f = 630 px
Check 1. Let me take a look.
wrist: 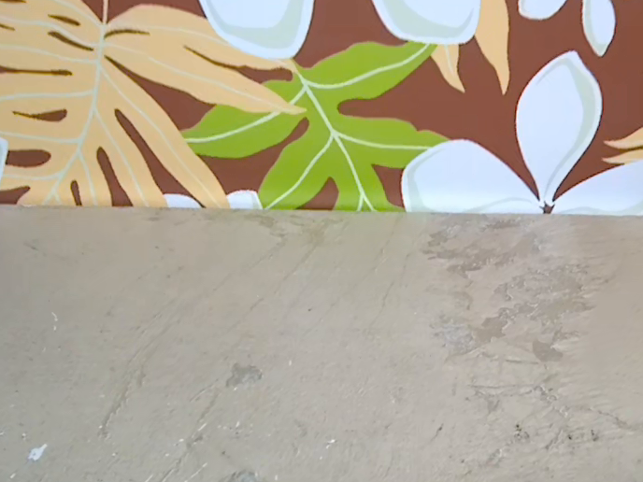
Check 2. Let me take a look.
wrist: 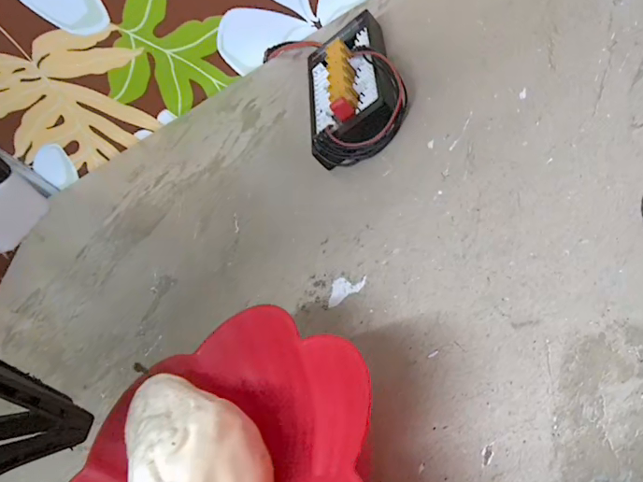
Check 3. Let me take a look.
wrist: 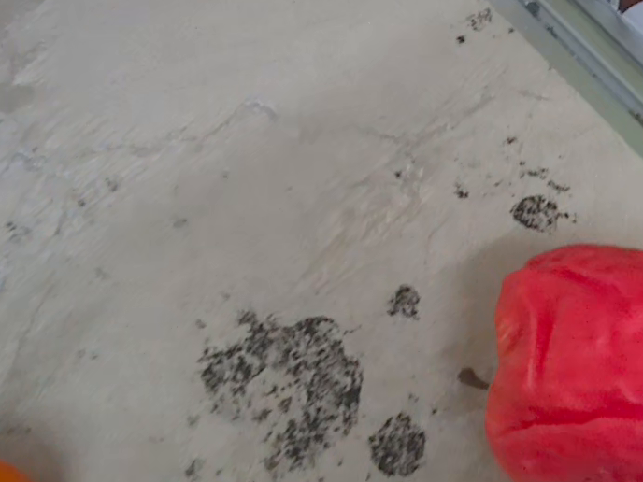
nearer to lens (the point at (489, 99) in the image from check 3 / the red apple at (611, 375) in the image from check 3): the red apple at (611, 375) in the image from check 3
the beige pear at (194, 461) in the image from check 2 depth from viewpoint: 12.6 inches
